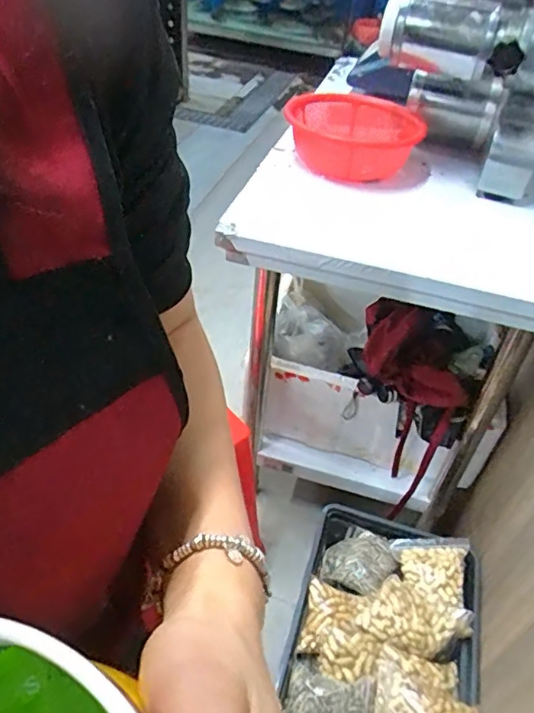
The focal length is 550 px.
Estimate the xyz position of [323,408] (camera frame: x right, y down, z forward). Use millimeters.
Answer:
(124, 114, 1207)

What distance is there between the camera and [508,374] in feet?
3.389

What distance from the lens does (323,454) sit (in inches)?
50.47

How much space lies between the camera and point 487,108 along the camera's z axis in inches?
39.72

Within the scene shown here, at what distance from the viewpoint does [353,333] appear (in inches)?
52.59

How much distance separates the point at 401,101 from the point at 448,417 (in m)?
0.647

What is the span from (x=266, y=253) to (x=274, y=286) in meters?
0.106

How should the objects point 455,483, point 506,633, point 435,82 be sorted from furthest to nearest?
1. point 455,483
2. point 435,82
3. point 506,633

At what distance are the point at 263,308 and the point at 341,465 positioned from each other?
0.452 meters

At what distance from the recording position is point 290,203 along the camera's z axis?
4.620 ft

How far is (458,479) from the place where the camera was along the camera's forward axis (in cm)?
119.3

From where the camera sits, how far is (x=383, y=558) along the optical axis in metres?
1.024

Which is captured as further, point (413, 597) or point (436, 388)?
point (436, 388)

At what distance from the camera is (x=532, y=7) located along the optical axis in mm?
922

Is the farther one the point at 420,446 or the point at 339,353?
the point at 339,353

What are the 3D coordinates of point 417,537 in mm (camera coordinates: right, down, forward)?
(288, 347, 1060)

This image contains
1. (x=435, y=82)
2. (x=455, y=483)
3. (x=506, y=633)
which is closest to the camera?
(x=506, y=633)

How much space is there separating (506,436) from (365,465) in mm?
310

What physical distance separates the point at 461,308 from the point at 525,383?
0.274 metres

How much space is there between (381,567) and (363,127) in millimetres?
894

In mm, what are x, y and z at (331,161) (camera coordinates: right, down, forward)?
(121, -367, 1043)

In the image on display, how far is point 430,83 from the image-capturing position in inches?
41.15

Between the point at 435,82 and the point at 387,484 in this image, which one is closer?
the point at 435,82
